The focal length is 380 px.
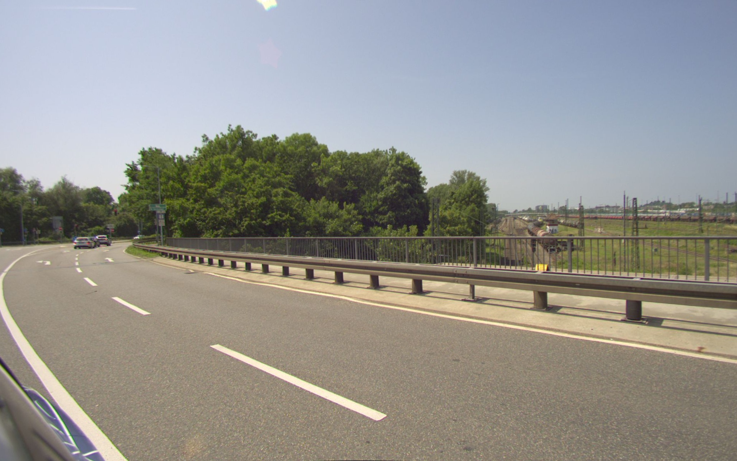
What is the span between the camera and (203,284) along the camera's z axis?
1093 centimetres

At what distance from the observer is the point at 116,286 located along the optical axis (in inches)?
408

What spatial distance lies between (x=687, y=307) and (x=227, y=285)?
32.3ft

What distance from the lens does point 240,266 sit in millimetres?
14684

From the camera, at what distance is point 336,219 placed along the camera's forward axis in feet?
154

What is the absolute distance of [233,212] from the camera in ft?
113

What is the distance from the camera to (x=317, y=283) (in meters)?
9.93

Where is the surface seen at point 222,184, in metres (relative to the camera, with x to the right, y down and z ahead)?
(-14.34, -4.42, 39.07)

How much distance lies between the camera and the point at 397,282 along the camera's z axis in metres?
9.37

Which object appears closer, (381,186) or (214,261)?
(214,261)

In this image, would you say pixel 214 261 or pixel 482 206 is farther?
pixel 482 206

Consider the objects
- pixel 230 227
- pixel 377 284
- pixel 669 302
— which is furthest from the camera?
pixel 230 227

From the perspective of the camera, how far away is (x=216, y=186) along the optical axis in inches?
1511

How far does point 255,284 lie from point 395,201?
2233 inches

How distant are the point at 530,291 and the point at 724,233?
11.5ft

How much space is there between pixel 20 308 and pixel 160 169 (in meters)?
40.7

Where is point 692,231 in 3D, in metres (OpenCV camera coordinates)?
(6.17, 0.04, 7.18)

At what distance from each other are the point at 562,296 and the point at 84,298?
991 cm

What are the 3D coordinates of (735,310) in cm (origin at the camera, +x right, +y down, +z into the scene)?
(541, 114, 556)

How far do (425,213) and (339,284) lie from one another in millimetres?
62919

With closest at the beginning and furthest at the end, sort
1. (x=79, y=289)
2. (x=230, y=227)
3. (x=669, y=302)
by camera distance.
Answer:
(x=669, y=302)
(x=79, y=289)
(x=230, y=227)

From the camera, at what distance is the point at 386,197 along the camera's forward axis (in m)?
63.7

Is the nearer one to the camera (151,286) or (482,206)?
(151,286)
